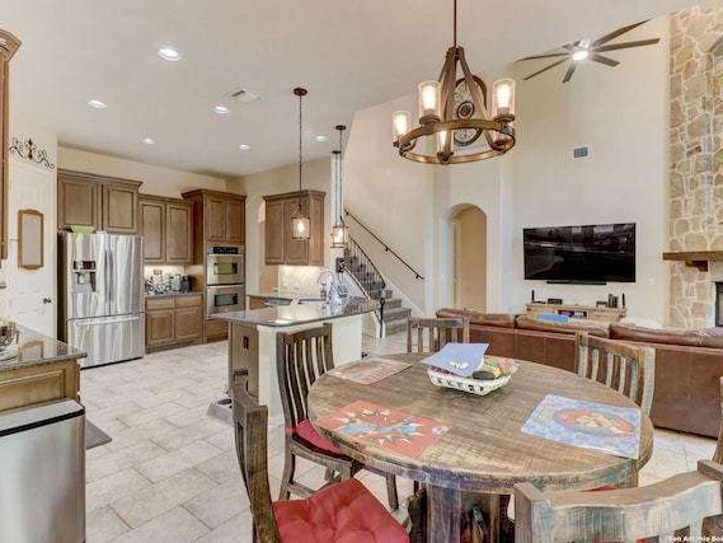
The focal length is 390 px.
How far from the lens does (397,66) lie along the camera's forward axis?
337 centimetres

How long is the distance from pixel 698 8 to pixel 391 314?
6.75 metres

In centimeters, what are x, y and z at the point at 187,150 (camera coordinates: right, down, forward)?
(-264, -183, 599)

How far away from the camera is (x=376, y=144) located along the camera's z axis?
916 centimetres

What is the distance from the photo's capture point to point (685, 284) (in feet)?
19.0

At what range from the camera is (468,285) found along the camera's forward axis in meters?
9.34

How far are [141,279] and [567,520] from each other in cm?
641

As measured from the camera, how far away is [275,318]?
352 cm

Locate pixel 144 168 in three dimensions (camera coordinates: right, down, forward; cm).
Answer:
(-369, -175, 672)

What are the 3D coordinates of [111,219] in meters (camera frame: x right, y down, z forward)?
(-3.70, -0.77, 5.85)

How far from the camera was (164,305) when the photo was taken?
6.30 metres

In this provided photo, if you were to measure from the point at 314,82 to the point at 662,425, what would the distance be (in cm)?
427

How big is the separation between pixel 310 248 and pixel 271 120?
2158mm

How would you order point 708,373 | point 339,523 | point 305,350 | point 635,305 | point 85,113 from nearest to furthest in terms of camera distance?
point 339,523 → point 305,350 → point 708,373 → point 85,113 → point 635,305

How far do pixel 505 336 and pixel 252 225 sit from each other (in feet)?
17.1

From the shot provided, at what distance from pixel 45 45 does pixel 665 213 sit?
7872 mm

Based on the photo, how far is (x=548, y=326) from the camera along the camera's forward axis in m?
3.61

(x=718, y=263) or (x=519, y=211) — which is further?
(x=519, y=211)

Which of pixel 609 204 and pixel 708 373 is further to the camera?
pixel 609 204

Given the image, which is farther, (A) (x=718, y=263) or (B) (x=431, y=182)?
(B) (x=431, y=182)

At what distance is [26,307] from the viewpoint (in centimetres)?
480

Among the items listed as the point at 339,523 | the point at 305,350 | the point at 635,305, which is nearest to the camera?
the point at 339,523

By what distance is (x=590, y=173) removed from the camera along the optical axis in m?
6.66
